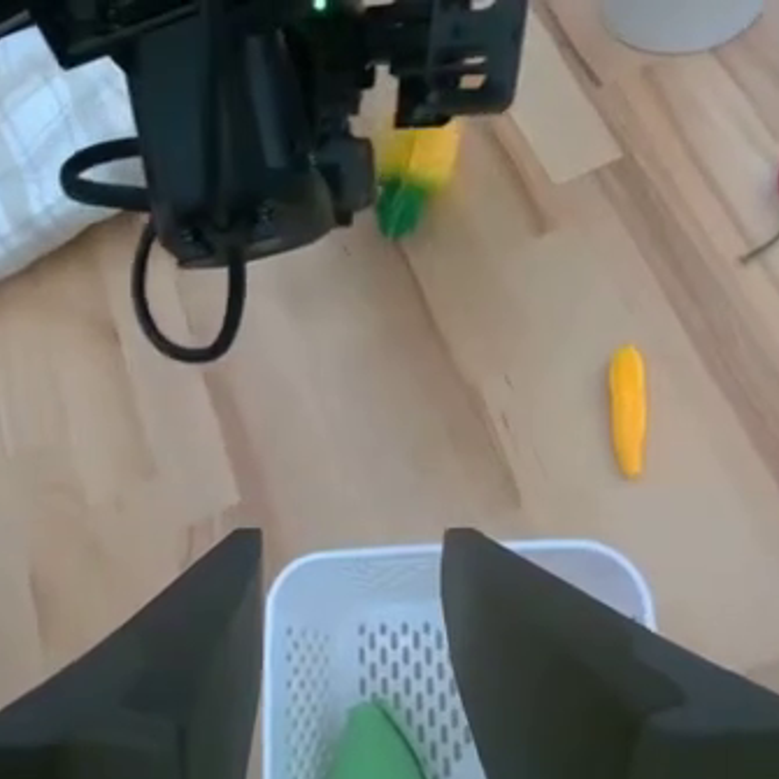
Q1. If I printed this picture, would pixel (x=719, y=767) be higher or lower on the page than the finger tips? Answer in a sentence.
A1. In the picture, pixel (x=719, y=767) appears lower than the finger tips.

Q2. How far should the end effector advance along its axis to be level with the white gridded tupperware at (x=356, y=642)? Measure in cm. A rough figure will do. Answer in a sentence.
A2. In the pointing direction, the distance still to close between the jaws and the white gridded tupperware at (x=356, y=642) is 23cm.

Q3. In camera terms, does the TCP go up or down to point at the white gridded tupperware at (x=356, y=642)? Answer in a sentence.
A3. To face the white gridded tupperware at (x=356, y=642) head-on, the arm should shift in its camera frame down.

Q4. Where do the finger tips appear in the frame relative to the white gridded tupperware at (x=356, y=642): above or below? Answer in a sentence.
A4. In the frame, the finger tips are above the white gridded tupperware at (x=356, y=642).

